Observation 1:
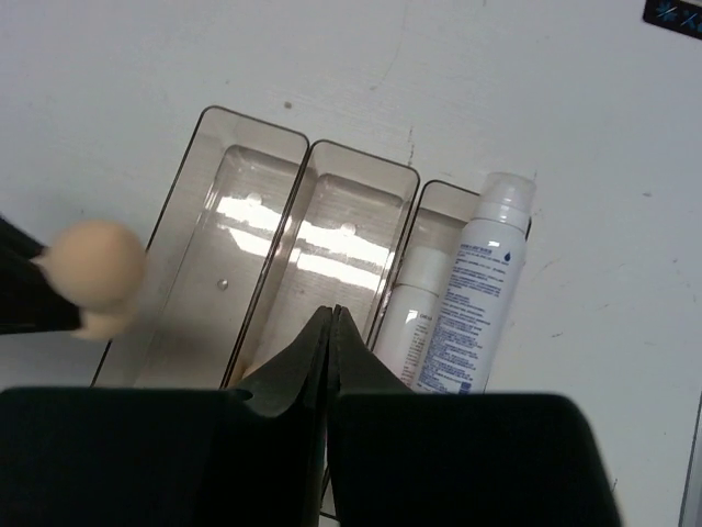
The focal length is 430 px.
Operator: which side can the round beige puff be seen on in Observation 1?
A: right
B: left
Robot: B: left
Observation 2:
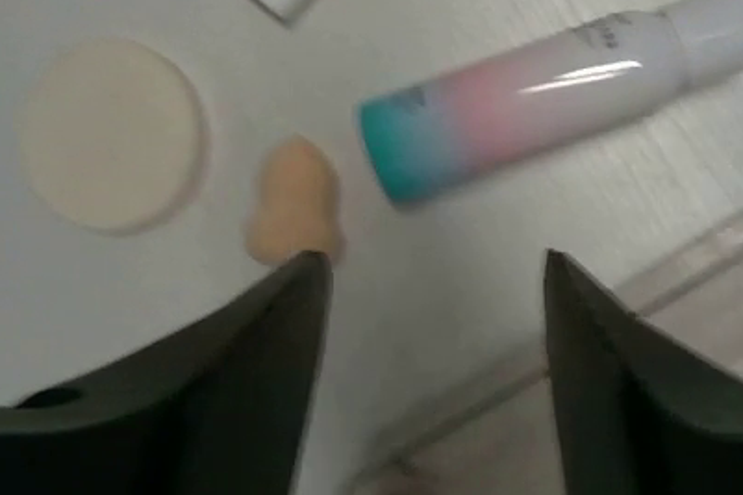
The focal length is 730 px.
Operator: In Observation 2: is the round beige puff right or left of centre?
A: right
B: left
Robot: B: left
